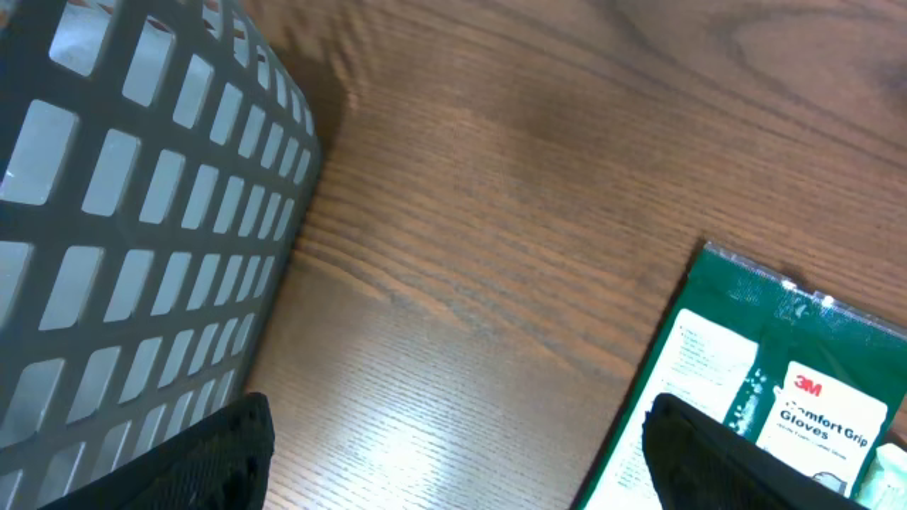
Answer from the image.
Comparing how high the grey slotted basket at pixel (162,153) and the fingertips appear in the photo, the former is higher.
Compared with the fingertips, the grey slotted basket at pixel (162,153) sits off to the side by 3.9 inches to the left.
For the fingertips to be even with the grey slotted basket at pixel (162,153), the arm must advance 3.3 inches.
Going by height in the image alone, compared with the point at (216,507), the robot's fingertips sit higher.
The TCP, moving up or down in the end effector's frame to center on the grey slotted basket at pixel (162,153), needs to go 1.4 inches up.
